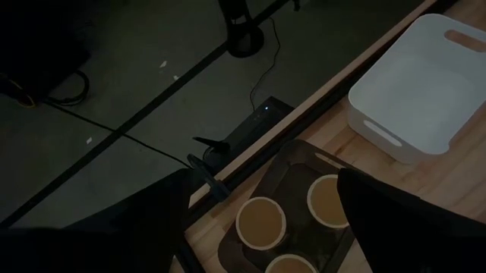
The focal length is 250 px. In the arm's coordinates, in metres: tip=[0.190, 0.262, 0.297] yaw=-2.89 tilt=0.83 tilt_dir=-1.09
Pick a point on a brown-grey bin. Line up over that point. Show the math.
Brown-grey bin: pixel (292, 164)
Spot straight below the gripper: (300, 235)
Error right in the picture ≈ -0.001 m
Error up in the picture ≈ 0.111 m
Picture right, in the arm's axes = (cos(yaw), sin(yaw)) = (cos(-2.89), sin(-2.89)) = (-0.969, -0.249)
Picture up, in the arm's axes = (-sin(yaw), cos(yaw)) = (0.249, -0.969)
Move = error right × picture right + error up × picture up = -0.001 × (-0.969, -0.249) + 0.111 × (0.249, -0.969) = (0.029, -0.107) m
Goal = tip + move = (0.190, 0.262) + (0.029, -0.107) = (0.219, 0.155) m
Length of the move = √(0.029² + (-0.107)²) = 0.111 m
Lined up before the move (within 0.02 m)? 0.111 ≥ 0.02, so no
